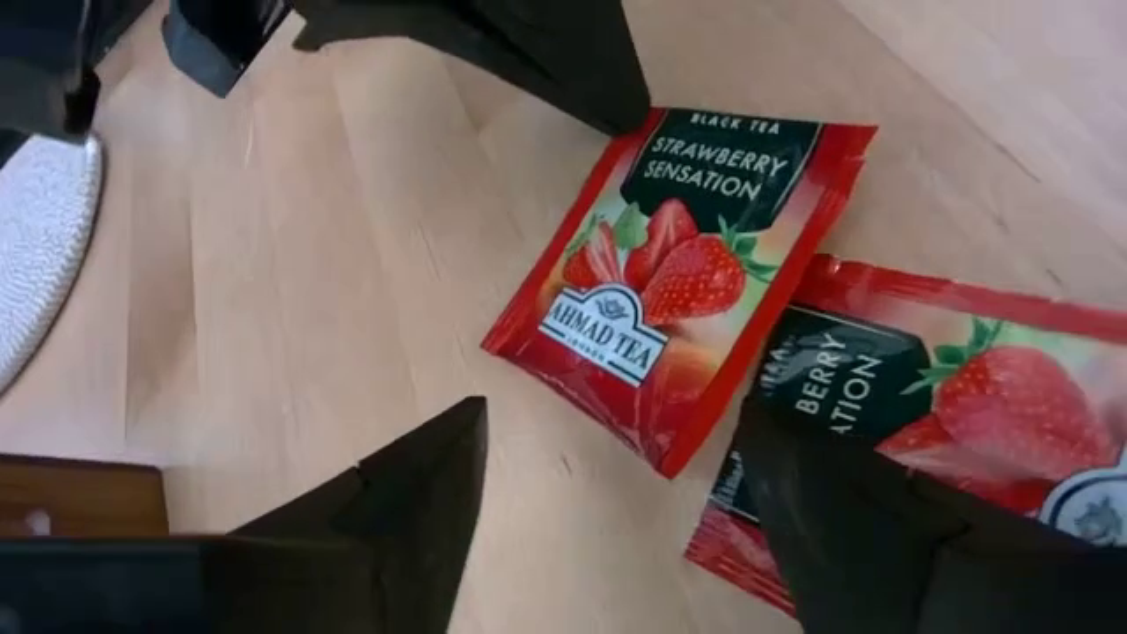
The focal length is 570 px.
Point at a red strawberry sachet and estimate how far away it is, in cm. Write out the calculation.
Location: (684, 280)
Edge pixels: (581, 409), (767, 118)
Apparent size = √((767 − 581)² + (409 − 118)²) = 345 px
Real size ≈ 7.7 cm
Depth = focal length × real size ÷ apparent size = 570 × 7.7 ÷ 345 = 12.7 cm
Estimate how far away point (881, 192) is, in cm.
11.0
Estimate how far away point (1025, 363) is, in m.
0.090
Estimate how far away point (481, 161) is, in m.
0.170
